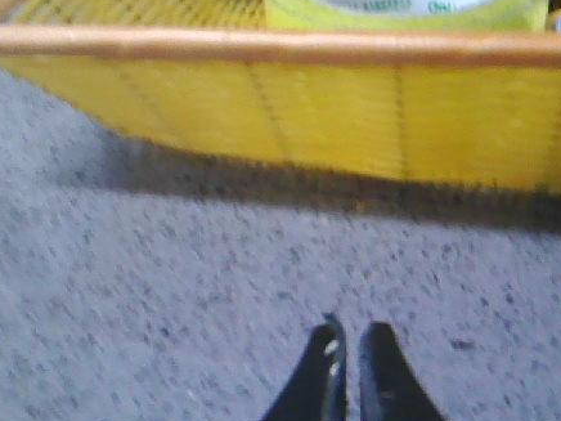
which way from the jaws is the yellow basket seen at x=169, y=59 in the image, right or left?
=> left
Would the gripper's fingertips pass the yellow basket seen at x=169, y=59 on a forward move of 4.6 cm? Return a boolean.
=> false
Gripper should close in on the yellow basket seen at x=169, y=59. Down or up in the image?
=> up
